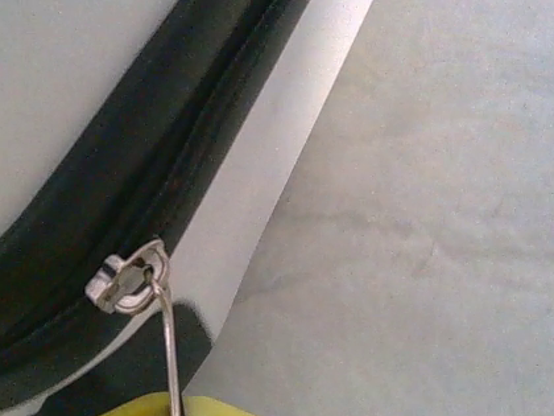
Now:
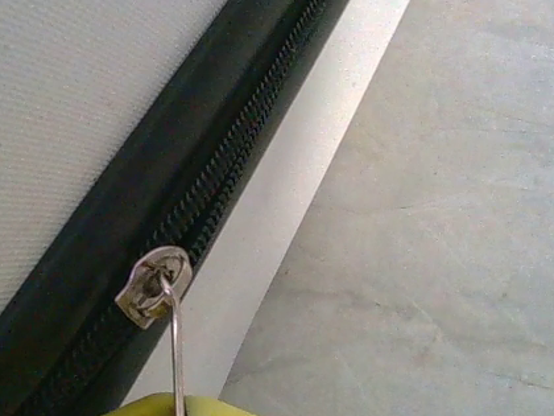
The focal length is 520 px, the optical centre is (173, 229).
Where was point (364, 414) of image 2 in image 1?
[367, 323]
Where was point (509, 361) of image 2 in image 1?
[502, 268]
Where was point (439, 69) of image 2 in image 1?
[430, 6]
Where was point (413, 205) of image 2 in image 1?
[408, 132]
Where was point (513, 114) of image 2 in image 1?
[502, 45]
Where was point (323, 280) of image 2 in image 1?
[324, 204]
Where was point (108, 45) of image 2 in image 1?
out of view
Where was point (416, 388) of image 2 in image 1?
[415, 298]
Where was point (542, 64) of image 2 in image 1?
out of view
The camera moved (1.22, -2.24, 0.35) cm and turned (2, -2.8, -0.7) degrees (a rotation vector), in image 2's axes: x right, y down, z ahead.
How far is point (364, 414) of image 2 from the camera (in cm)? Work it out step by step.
Match in image 1: (367, 323)
Lens distortion: small
With the camera's turn undone = (367, 323) rotated by (-2, 2.8, 0.7) degrees = (397, 347)
Disparity in y = 347 - 414 = -67 px
Pixels from centre = 347 - 229 = 118 px
Depth = (focal length * move down - pixels from centre * move ahead) / disparity = (520 * (-2.24) - 118 * 0.35) / (-67) = (-1164.8 - 41.3) / (-67) = -1206.1 / (-67) = 18.0 cm
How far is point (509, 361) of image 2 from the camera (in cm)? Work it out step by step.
Match in image 1: (502, 268)
Lens distortion: small
With the camera's turn undone = (502, 268) rotated by (-2, 2.8, 0.7) degrees = (539, 292)
Disparity in y = 292 - 361 = -69 px
Pixels from centre = 292 - 229 = 63 px
Depth = (focal length * move down - pixels from centre * move ahead) / disparity = (520 * (-2.24) - 63 * 0.35) / (-69) = (-1164.8 - 22.05) / (-69) = -1186.85 / (-69) = 17.2 cm
